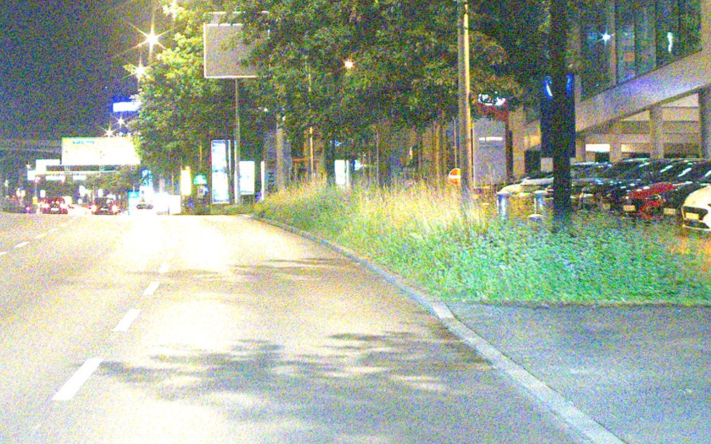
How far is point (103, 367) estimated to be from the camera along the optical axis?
16.5 m

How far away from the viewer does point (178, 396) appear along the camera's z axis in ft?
47.2

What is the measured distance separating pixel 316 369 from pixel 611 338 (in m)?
2.96

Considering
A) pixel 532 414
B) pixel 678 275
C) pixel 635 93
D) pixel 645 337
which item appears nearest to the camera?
pixel 532 414

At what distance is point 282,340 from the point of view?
19.1 m

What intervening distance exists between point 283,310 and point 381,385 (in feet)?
25.9

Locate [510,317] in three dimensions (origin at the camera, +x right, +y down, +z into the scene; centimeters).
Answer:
(153, 93, 2094)

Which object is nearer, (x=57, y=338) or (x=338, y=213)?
(x=57, y=338)

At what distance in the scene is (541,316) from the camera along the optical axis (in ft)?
68.5

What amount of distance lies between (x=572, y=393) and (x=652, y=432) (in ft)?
7.22

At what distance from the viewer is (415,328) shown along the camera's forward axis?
20.5 m

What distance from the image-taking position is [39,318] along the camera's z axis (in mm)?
21632

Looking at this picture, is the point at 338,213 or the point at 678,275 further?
the point at 338,213

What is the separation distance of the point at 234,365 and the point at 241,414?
3.50m

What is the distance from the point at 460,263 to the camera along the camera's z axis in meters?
26.9

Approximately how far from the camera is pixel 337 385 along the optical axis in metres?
15.1

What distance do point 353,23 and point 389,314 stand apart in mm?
23301

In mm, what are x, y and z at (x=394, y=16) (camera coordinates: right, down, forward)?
(820, -4361, 45203)

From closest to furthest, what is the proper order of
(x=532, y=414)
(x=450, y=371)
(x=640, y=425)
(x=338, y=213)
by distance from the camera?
(x=640, y=425), (x=532, y=414), (x=450, y=371), (x=338, y=213)

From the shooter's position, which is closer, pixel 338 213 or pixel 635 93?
pixel 338 213

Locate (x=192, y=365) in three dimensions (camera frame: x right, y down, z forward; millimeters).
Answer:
(-1286, 1127, 16658)

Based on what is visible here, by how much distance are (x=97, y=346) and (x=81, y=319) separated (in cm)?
340

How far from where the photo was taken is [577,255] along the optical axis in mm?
22031
